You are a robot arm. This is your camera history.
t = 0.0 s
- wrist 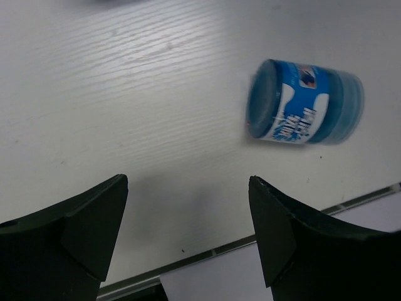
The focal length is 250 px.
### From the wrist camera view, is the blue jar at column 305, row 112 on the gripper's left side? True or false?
false

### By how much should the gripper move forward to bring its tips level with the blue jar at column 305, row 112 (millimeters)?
about 52 millimeters

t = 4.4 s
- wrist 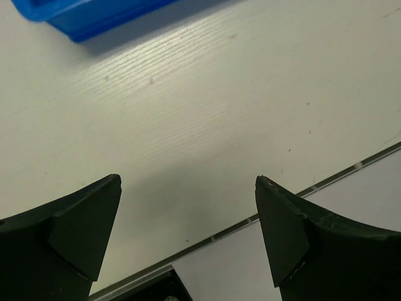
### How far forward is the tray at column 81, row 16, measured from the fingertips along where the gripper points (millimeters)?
about 140 millimeters

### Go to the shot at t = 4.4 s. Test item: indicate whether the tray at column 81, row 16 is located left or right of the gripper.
left

